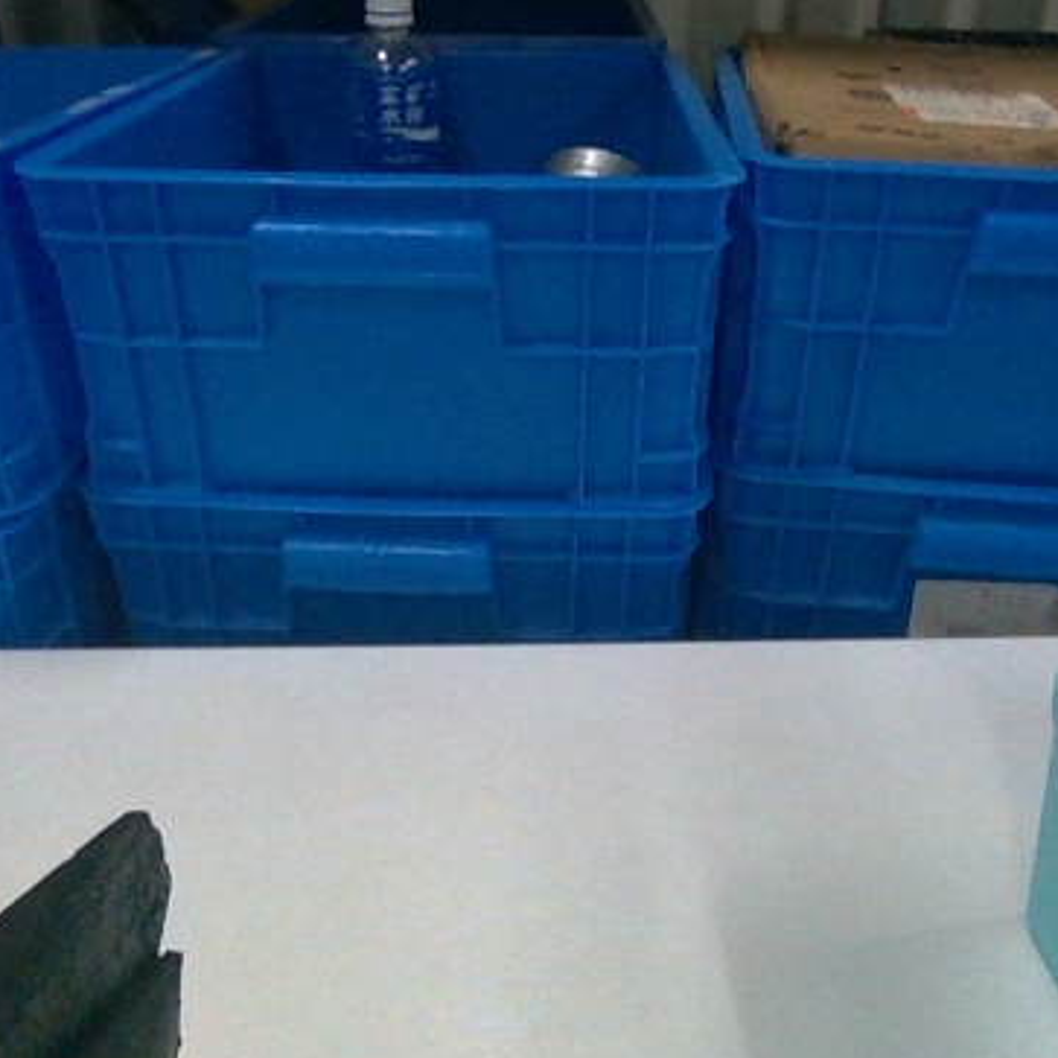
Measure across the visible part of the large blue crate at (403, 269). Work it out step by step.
Real span ≈ 29.0 cm
Edges: (58, 266), (714, 272)
Span in the image = √((714 − 58)² + (272 − 266)²) = 656 px
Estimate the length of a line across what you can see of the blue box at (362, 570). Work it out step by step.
Real span ≈ 29.2 cm
Edges: (114, 568), (685, 574)
Span in the image = √((685 − 114)² + (574 − 568)²) = 571 px
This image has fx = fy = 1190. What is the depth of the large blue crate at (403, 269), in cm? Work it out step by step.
Depth = focal length × real span ÷ span in the image = 1190 × 29.0 ÷ 656 = 52.6 cm
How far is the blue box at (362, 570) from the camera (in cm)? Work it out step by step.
Depth = focal length × real span ÷ span in the image = 1190 × 29.2 ÷ 571 = 60.9 cm
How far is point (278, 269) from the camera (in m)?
0.504
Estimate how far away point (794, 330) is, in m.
0.575
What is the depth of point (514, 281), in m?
0.520
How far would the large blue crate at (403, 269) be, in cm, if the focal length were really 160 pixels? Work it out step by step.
Depth = focal length × real span ÷ span in the image = 160 × 29.0 ÷ 656 = 7.1 cm
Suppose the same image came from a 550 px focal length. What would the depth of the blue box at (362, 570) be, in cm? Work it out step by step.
Depth = focal length × real span ÷ span in the image = 550 × 29.2 ÷ 571 = 28.1 cm
